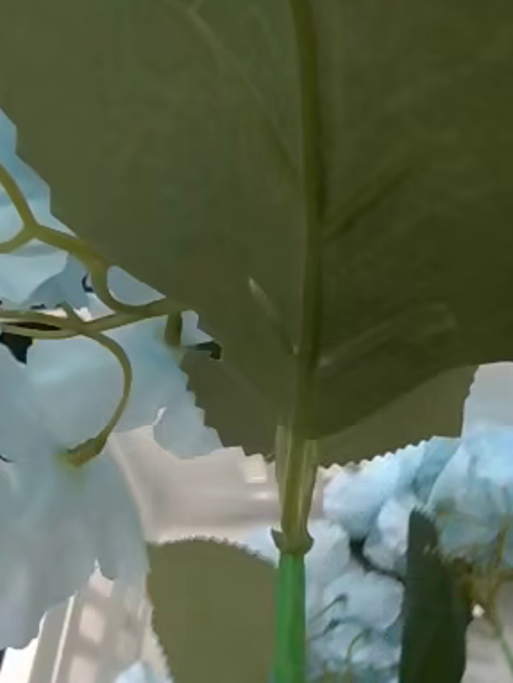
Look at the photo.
Compute the depth of the surface at (483, 533) in camera coordinates.
35.2 cm
dist the surface at (483, 533) to the surface at (369, 628)?
7.7 cm
Depth estimate for the surface at (376, 556), please.
37.1 cm
Can you measure the surface at (376, 556) to the surface at (136, 447)?
16.3 cm
Depth estimate for the surface at (369, 628), please.
35.2 cm
Report the depth value at the surface at (193, 474).
45.8 cm
